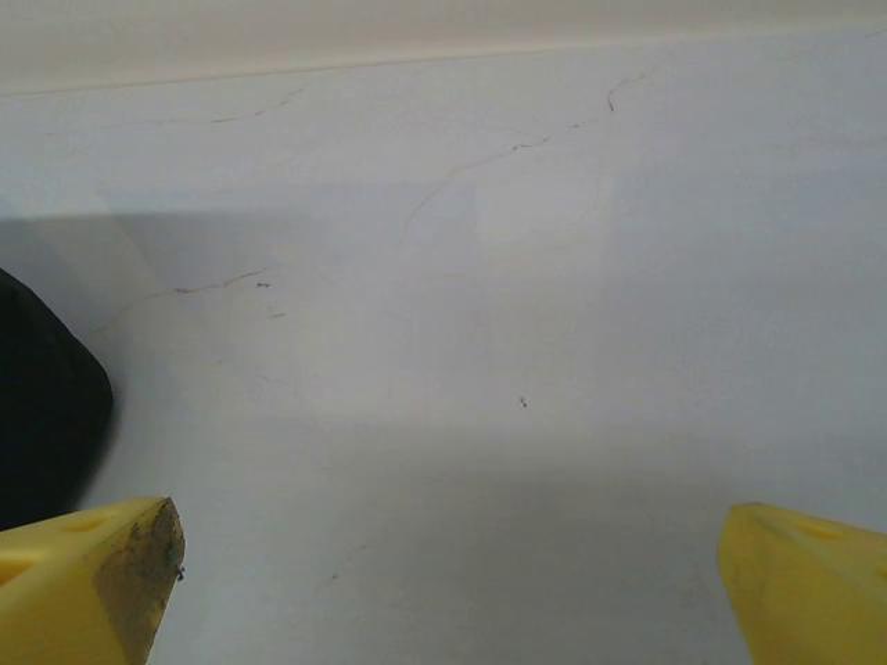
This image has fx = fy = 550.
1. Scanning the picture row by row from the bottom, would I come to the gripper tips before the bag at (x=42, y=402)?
Yes.
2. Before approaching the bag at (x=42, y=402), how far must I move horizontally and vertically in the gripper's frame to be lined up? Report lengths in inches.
Left by 5.6 in, then down by 1.4 in.
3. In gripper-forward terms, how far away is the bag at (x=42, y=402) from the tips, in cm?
About 8.8 cm.
